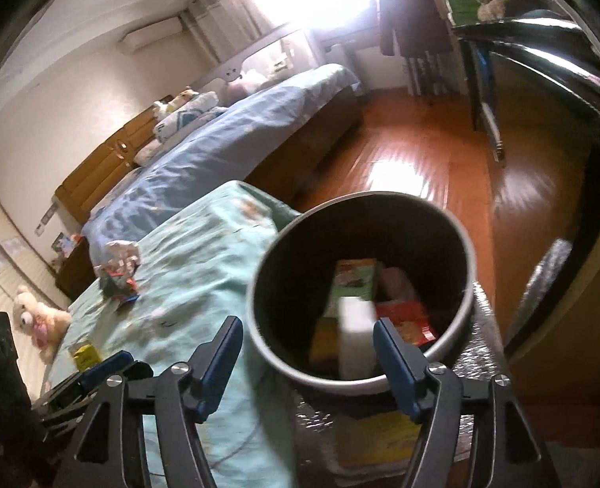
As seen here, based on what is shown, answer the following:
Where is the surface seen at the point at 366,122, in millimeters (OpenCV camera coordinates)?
(501, -939, 1660)

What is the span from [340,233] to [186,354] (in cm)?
21.4

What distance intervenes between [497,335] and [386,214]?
27.4 cm

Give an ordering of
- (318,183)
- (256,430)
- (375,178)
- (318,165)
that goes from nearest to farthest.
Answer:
(256,430) < (375,178) < (318,183) < (318,165)

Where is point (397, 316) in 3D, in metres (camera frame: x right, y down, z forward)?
(0.093, 0.069, 0.212)

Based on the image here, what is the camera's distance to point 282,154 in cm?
103.1

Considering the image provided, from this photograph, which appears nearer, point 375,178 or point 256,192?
point 256,192

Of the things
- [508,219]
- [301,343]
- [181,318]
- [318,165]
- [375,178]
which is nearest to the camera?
[181,318]

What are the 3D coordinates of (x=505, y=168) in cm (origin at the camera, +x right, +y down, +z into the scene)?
(38.7, -15.1, 32.2)

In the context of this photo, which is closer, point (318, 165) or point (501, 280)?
point (501, 280)

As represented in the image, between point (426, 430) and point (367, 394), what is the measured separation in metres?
0.109

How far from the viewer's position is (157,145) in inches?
85.47

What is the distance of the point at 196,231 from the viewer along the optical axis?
0.331 m

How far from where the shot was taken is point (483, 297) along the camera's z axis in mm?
327

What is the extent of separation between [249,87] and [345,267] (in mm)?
2289

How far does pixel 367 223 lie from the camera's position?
0.902ft

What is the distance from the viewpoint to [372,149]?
131.7cm

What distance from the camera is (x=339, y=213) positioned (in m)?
0.277

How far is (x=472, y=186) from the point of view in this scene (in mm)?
807

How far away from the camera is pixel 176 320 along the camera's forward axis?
21.9 centimetres

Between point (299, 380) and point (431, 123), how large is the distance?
1711mm

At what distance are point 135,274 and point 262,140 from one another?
727 millimetres

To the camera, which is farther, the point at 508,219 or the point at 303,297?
the point at 508,219
